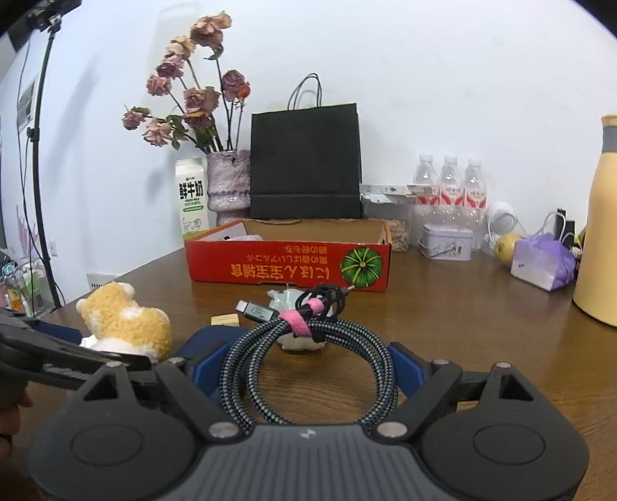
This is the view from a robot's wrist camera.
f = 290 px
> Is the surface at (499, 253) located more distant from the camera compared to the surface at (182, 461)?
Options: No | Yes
Yes
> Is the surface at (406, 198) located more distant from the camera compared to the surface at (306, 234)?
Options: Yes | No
No
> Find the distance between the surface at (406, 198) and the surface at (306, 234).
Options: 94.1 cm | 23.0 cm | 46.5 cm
23.0 cm
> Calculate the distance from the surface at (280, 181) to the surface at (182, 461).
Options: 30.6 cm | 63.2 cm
63.2 cm
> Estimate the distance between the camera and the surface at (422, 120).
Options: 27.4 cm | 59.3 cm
59.3 cm
